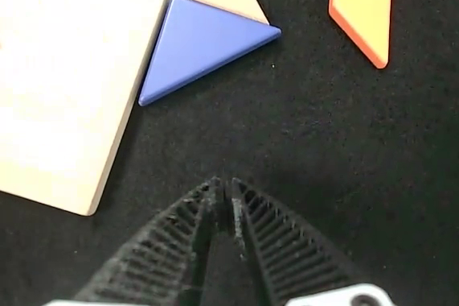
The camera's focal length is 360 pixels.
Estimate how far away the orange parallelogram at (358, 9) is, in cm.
16.5
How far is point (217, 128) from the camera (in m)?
0.158
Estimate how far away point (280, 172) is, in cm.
15.8
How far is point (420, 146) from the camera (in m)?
0.163
